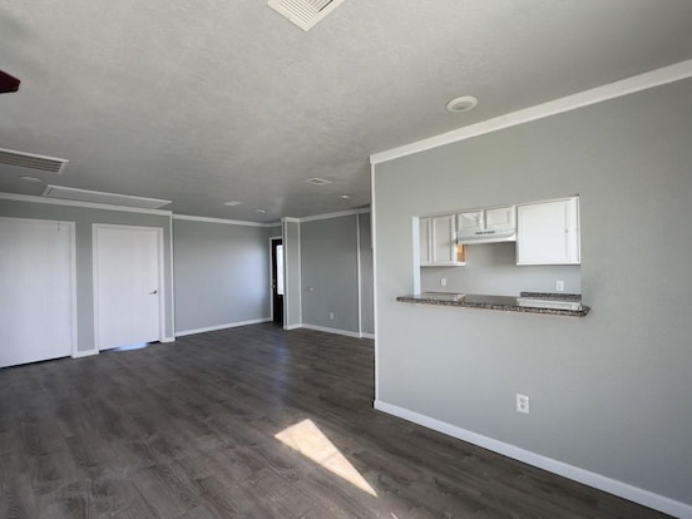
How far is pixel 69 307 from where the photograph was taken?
5234 millimetres

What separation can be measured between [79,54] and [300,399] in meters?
3.22

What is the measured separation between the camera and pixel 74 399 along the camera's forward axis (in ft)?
11.9

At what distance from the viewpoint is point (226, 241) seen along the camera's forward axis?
754cm

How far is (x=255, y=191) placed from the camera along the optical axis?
474 cm

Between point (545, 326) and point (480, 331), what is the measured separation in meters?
0.45

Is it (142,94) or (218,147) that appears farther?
(218,147)

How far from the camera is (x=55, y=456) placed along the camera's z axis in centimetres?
252

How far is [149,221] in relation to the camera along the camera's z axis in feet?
20.1

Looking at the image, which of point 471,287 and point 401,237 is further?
point 471,287

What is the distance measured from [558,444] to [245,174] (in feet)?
12.5

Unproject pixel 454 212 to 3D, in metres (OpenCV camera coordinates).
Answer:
(0.90, -0.39, 2.77)

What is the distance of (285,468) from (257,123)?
249 centimetres

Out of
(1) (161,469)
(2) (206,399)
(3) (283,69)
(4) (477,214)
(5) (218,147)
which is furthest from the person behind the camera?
(4) (477,214)

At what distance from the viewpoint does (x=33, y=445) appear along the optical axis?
269cm

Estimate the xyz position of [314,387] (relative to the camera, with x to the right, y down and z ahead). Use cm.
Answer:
(-37, 150, 385)

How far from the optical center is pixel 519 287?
173 inches

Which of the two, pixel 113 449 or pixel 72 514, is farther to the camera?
pixel 113 449

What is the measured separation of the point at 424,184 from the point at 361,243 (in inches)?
142

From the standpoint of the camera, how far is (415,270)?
2986 mm

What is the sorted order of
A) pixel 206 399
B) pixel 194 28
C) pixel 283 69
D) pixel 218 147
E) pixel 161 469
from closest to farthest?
pixel 194 28, pixel 283 69, pixel 161 469, pixel 218 147, pixel 206 399

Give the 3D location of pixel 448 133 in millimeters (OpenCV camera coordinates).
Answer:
(828, -1017, 2716)

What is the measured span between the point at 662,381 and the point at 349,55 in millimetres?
2474
